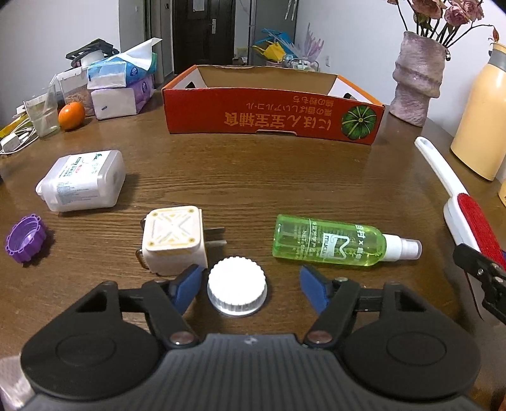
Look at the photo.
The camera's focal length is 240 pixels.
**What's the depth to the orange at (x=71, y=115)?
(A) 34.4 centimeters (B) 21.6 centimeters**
A

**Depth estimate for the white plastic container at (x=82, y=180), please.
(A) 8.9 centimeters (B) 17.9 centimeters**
B

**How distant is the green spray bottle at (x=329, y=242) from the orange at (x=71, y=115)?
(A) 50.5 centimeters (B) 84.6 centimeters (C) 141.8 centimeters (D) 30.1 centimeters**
A

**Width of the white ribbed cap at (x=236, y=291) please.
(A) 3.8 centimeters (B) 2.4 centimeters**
A

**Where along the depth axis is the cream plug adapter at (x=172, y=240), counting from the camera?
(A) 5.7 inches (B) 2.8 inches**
A

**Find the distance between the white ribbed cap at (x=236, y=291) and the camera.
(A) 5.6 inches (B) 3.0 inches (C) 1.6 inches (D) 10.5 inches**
A

